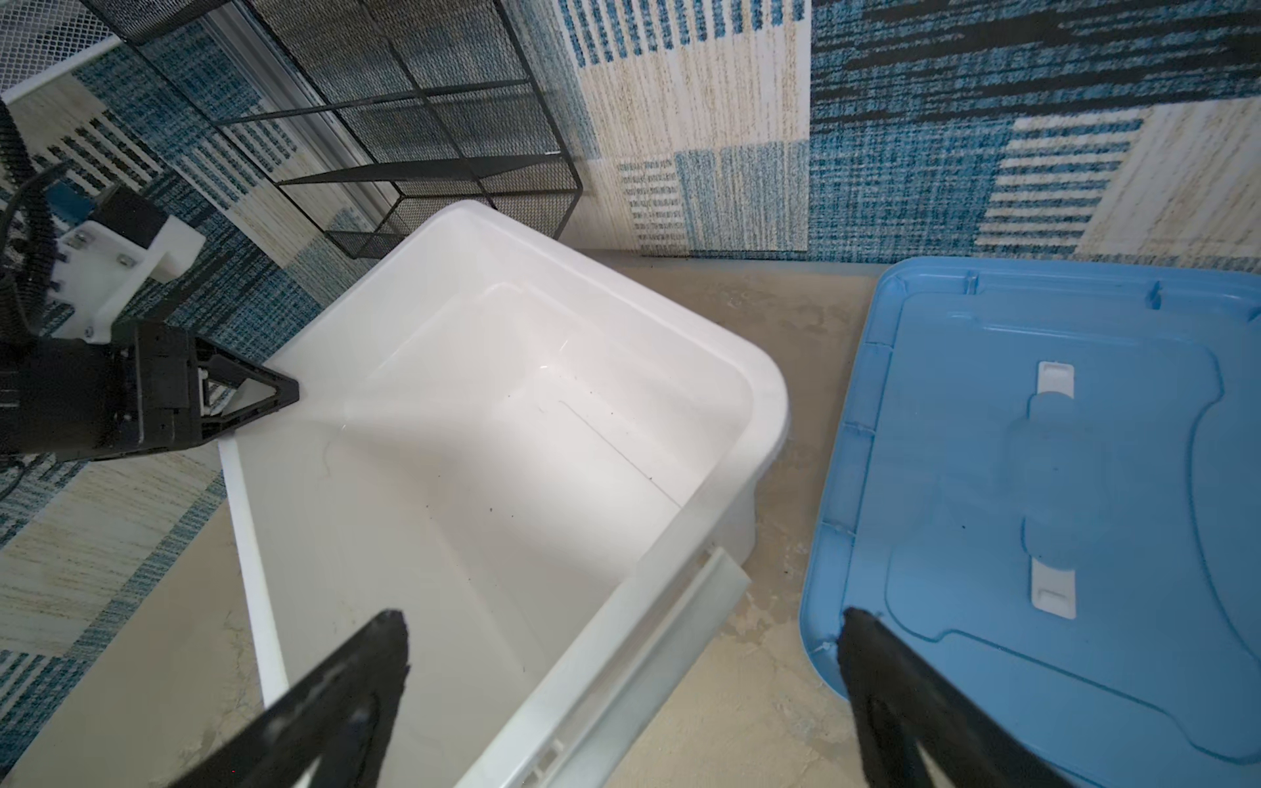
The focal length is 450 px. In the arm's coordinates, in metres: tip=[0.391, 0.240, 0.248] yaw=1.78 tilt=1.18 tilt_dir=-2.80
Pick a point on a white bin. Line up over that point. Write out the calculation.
White bin: pixel (514, 461)
Spot straight below the gripper: (741, 728)
Gap right in the image ≈ -0.167 m
Gap up in the image ≈ 0.189 m
Image right, in the arm's axes = (cos(yaw), sin(yaw)) = (cos(1.78), sin(1.78)) = (-0.208, 0.978)
Image up, in the arm's axes = (-sin(yaw), cos(yaw)) = (-0.978, -0.208)
Move = gap right · image right + gap up · image up = -0.167 · (-0.208, 0.978) + 0.189 · (-0.978, -0.208) = (-0.150, -0.203) m
New position = tip + move = (0.391, 0.240) + (-0.150, -0.203) = (0.241, 0.037) m
Distance to move = √((-0.150)² + (-0.203)²) = 0.252 m
Lined up to begin with (within 0.02 m)? 0.252 ≥ 0.02, so no
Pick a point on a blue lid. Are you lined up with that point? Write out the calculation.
Blue lid: pixel (1039, 510)
Spot straight below the gripper: (741, 728)
Gap right in the image ≈ 0.198 m
Gap up in the image ≈ 0.096 m
Image right, in the arm's axes = (cos(yaw), sin(yaw)) = (cos(1.78), sin(1.78)) = (-0.208, 0.978)
Image up, in the arm's axes = (-sin(yaw), cos(yaw)) = (-0.978, -0.208)
Move = gap right · image right + gap up · image up = 0.198 · (-0.208, 0.978) + 0.096 · (-0.978, -0.208) = (-0.135, 0.174) m
New position = tip + move = (0.391, 0.240) + (-0.135, 0.174) = (0.256, 0.414) m
Distance to move = √((-0.135)² + 0.174²) = 0.220 m
Lined up (within 0.02 m)? 0.220 ≥ 0.02, so no
